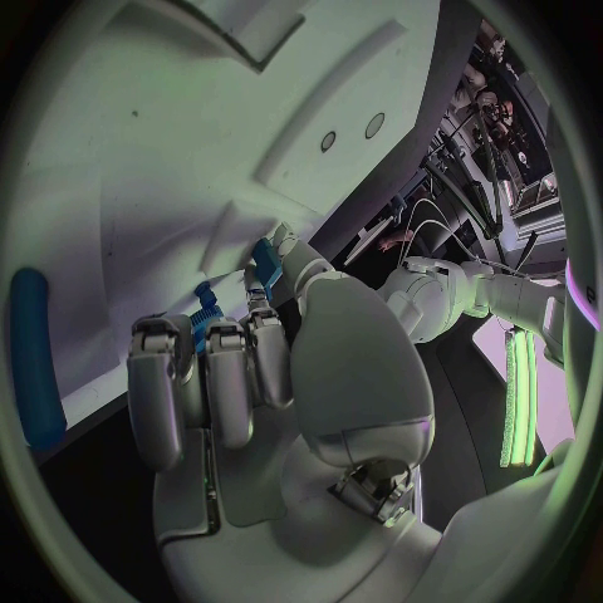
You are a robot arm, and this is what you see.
Out of the surface at (260, 268) and the surface at (300, 121), the one further from the camera is the surface at (260, 268).
The camera is separated from the surface at (226, 285) by 16.9 cm.
The camera's distance to the surface at (155, 246) comes out to 6.7 cm.
The image puts the surface at (261, 153) at a depth of 7.6 cm.
Of the surface at (393, 217) and the surface at (280, 167), the lower depth value goes to the surface at (280, 167).
Straight-line distance, the surface at (155, 246) to the surface at (393, 217): 157.2 cm.
